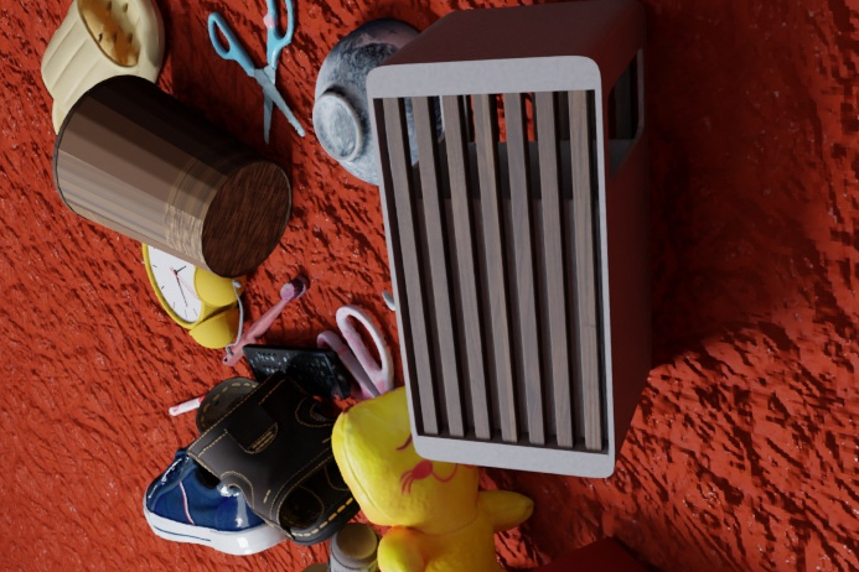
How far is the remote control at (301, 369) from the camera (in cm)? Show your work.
Edge pixels: (250, 368), (351, 376)
Physical size parallel to the image plane ≈ 8.9 cm
Size in pixels = √((351 - 250)² + (376 - 368)²) = 101 px
Focal length ≈ 1140 px
Distance from the camera = focal length × physical size / size in pixels = 1140 × 8.9 / 101 = 100.5 cm
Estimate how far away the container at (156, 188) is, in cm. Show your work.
Edge pixels: (62, 123), (283, 234)
Physical size parallel to the image plane ≈ 20.4 cm
Size in pixels = √((283 - 62)² + (234 - 123)²) = 247 px
Distance from the camera = focal length × physical size / size in pixels = 1140 × 20.4 / 247 = 94.2 cm
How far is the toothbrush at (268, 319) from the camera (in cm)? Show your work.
Edge pixels: (305, 276), (222, 362)
Physical size parallel to the image plane ≈ 10.8 cm
Size in pixels = √((305 - 222)² + (362 - 276)²) = 120 px
Distance from the camera = focal length × physical size / size in pixels = 1140 × 10.8 / 120 = 102.6 cm
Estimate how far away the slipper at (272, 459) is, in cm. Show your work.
Edge pixels: (228, 408), (351, 519)
Physical size parallel to the image plane ≈ 13.6 cm
Size in pixels = √((351 - 228)² + (519 - 408)²) = 166 px
Distance from the camera = focal length × physical size / size in pixels = 1140 × 13.6 / 166 = 93.4 cm
